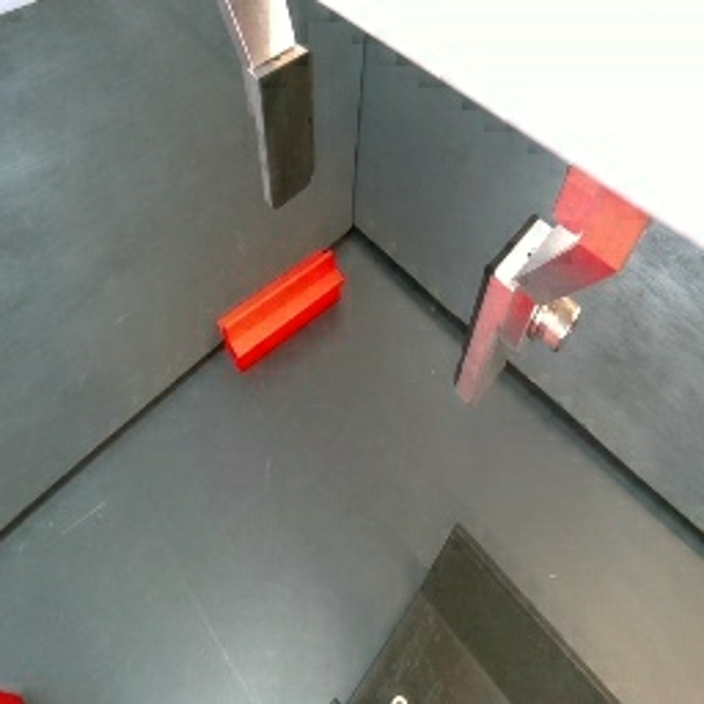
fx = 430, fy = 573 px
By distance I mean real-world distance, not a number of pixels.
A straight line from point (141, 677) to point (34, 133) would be 265 mm long.
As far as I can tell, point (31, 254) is 280 mm from the camera.
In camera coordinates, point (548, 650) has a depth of 223 mm.
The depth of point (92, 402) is 302 mm.
